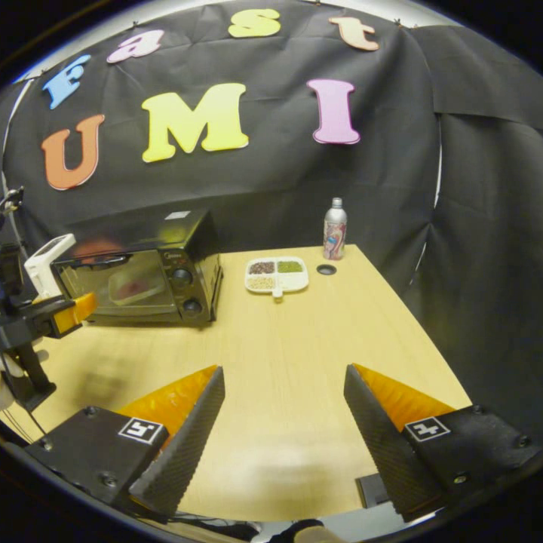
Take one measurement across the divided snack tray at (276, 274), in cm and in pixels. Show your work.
Actual span ≈ 15.6 cm
Edges: (245, 277), (308, 277)
Span in pixels = 308 - 245 = 63 px
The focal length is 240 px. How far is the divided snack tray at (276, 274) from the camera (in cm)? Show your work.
Distance from the camera = focal length × actual span / span in pixels = 240 × 15.6 / 63 = 59.4 cm
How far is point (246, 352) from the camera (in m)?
0.405
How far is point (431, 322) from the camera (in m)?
0.862
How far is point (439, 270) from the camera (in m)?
0.799
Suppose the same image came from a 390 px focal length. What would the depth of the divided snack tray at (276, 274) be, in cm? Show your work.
Distance from the camera = focal length × actual span / span in pixels = 390 × 15.6 / 63 = 96.6 cm
